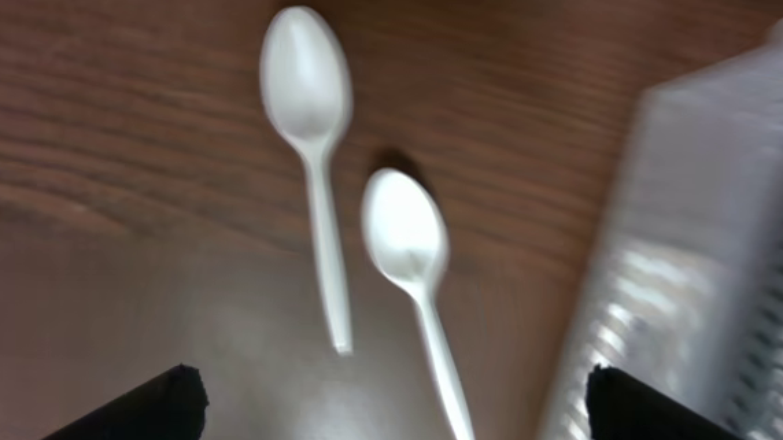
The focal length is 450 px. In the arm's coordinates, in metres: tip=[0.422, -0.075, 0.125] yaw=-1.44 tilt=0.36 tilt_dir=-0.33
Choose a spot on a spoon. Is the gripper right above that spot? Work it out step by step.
Spoon: at (405, 228)
Spot straight below the gripper: (345, 262)
Offset right in the image ≈ 0.030 m
Offset up in the image ≈ 0.019 m
Image right, in the arm's axes = (cos(yaw), sin(yaw)) = (cos(-1.44), sin(-1.44)) = (0.130, -0.991)
Image up, in the arm's axes = (-sin(yaw), cos(yaw)) = (0.991, 0.130)
Move = offset right × image right + offset up × image up = 0.030 × (0.130, -0.991) + 0.019 × (0.991, 0.130) = (0.023, -0.027) m
New position = tip + move = (0.422, -0.075) + (0.023, -0.027) = (0.445, -0.102) m
Length of the move = √(0.023² + (-0.027)²) = 0.035 m
Lined up (within 0.02 m)? 0.035 ≥ 0.02, so no
